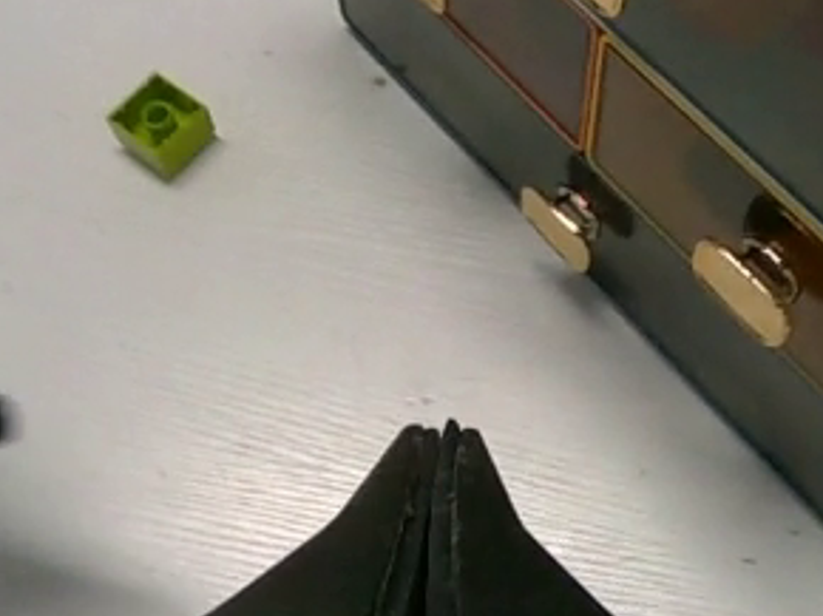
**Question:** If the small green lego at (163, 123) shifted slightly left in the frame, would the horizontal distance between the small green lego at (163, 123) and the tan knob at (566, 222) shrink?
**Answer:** No.

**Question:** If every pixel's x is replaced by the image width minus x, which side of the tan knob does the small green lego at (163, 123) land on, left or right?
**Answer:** Right.

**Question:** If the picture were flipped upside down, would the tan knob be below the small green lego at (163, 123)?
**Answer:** No.

